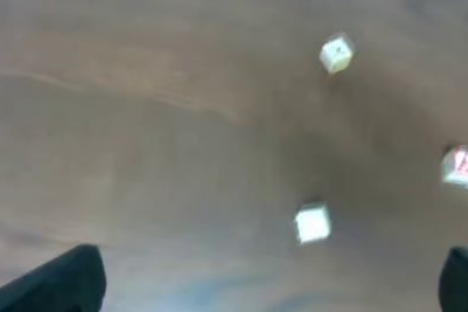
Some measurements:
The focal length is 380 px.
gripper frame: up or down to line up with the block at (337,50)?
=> down
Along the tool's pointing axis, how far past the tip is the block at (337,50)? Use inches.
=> 16.9 in
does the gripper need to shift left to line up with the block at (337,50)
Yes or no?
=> no
